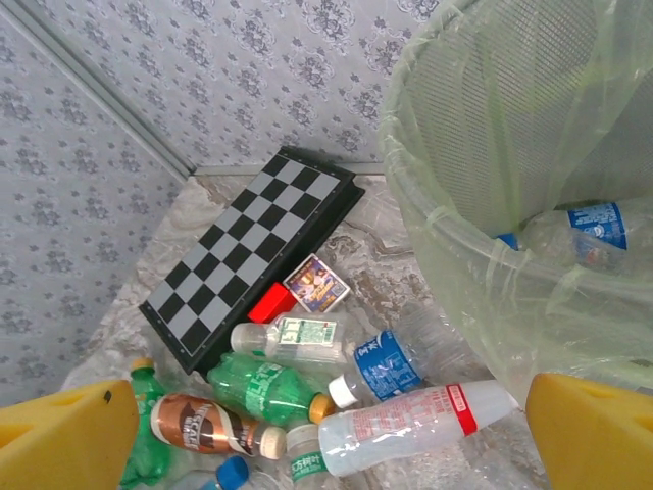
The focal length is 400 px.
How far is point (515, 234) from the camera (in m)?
0.44
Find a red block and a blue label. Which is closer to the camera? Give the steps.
Red block: pixel (278, 301), depth: about 53.0 cm
Blue label: pixel (384, 366), depth: about 38.9 cm
Comparison: 38.9 < 53.0
Answer: blue label
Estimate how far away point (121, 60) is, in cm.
66.1
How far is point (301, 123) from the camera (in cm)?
63.9
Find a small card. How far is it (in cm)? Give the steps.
Position in the image: (316, 286)
Opposite edges: (299, 303), (332, 270)
Span in the image = sqrt((332 - 299)^2 + (303 - 270)^2) = 47 px
Physical span: about 6.1 cm
Distance from the camera = focal length * physical span / span in the image = 400 * 6.1 / 47 = 51.9 cm
